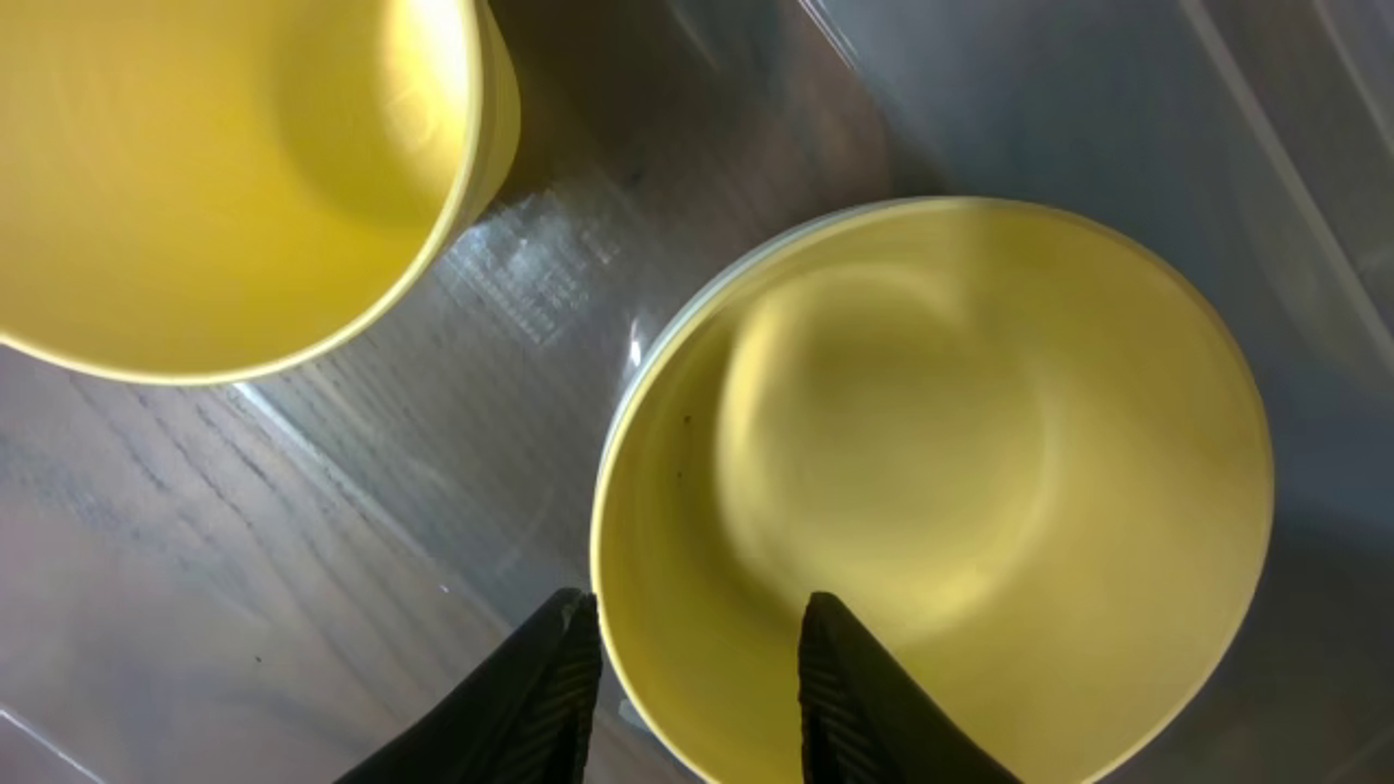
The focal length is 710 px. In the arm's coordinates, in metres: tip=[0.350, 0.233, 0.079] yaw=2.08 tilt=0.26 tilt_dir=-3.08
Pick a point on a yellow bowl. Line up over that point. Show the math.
Yellow bowl: at (942, 432)
Spot straight below the gripper: (660, 501)
Offset right in the picture ≈ 0.068 m
Offset up in the picture ≈ 0.011 m
Picture right, in the arm's axes = (cos(yaw), sin(yaw)) = (cos(2.08), sin(2.08)) = (-0.487, 0.873)
Picture up, in the arm's axes = (-sin(yaw), cos(yaw)) = (-0.873, -0.487)
Move = offset right × picture right + offset up × picture up = 0.068 × (-0.487, 0.873) + 0.011 × (-0.873, -0.487) = (-0.043, 0.054) m
Target = tip + move = (0.350, 0.233) + (-0.043, 0.054) = (0.307, 0.287) m
Length of the move = √((-0.043)² + 0.054²) = 0.069 m
Lined up before moving (within 0.02 m)? 0.069 ≥ 0.02, so no
